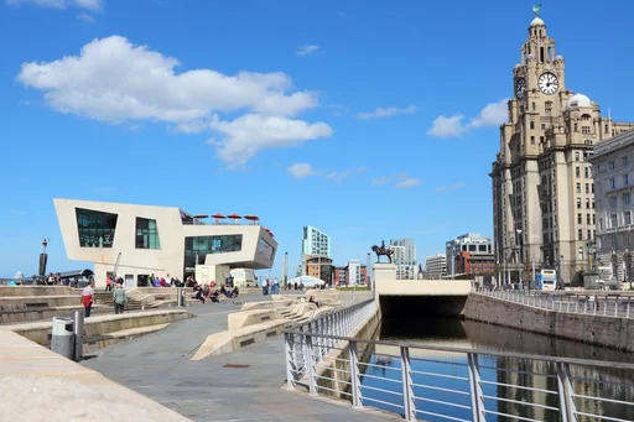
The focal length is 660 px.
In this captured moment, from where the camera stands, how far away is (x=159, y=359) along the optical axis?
54.3ft

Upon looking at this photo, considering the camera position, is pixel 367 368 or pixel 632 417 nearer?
pixel 632 417

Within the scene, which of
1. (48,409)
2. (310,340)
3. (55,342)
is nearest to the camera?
(48,409)

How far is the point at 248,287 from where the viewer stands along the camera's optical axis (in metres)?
75.1

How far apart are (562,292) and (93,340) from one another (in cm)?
5871

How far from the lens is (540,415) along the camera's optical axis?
67.5 feet

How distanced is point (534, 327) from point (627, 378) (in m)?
21.3

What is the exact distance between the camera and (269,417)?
9.03 m

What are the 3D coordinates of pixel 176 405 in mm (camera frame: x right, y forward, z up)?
(-2090, 9739, -2892)

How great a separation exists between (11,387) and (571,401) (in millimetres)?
6165

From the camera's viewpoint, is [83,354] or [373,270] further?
[373,270]

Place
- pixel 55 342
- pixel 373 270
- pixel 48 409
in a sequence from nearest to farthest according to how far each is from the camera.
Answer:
pixel 48 409
pixel 55 342
pixel 373 270

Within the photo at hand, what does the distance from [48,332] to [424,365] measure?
1847cm

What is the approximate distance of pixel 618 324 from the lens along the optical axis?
3499 cm

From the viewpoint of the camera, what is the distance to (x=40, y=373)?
19.1ft

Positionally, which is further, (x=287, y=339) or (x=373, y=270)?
(x=373, y=270)

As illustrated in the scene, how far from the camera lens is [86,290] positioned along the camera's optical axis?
24140 millimetres

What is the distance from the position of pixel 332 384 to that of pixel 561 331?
30.7m

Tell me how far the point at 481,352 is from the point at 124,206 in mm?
72263

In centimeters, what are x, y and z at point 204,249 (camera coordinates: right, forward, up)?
(-1364, 7983, -468)

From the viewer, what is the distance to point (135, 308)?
41.1 meters

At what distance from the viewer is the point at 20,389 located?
3.21 m

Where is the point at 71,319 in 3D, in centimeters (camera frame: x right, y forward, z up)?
(-574, 1534, -255)
